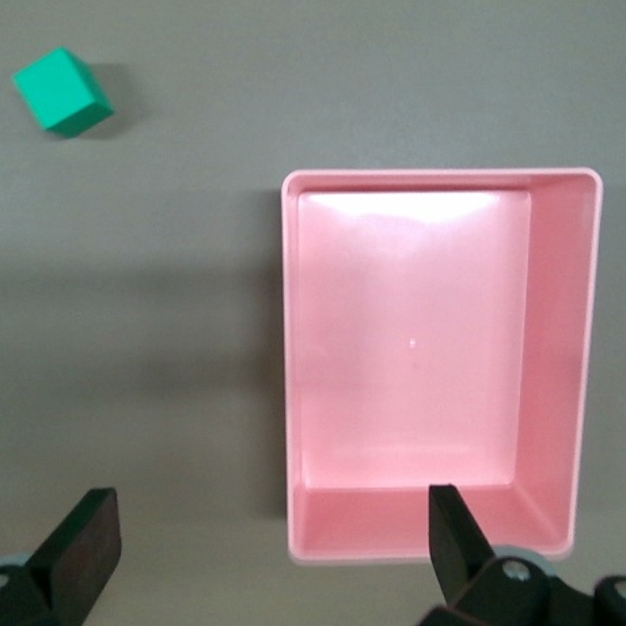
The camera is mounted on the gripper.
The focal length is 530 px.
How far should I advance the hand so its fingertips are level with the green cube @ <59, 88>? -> ~282 mm
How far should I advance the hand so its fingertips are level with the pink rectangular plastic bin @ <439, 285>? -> ~342 mm
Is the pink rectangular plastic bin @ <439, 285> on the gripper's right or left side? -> right
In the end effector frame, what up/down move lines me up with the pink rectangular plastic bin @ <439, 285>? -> up: 36 mm
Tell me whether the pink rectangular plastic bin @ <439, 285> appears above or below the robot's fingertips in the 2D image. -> above
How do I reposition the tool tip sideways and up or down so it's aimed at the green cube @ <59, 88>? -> left: 187 mm, up: 200 mm
